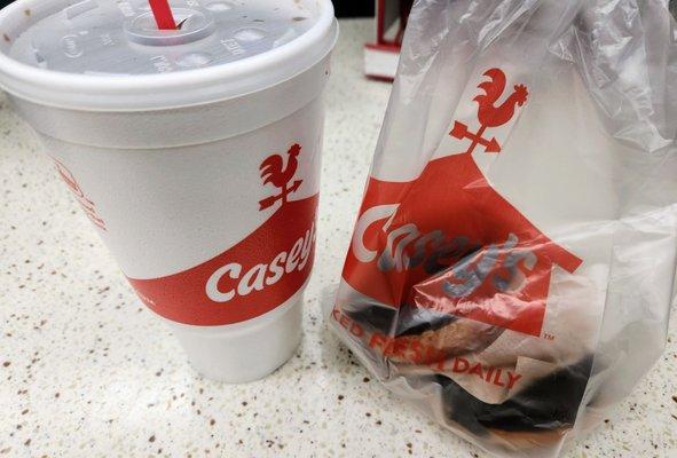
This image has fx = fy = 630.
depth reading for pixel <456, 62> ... 24 cm
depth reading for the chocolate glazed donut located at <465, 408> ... 25 cm
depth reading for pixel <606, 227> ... 23 cm
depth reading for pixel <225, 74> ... 18 cm
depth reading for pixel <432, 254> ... 26 cm
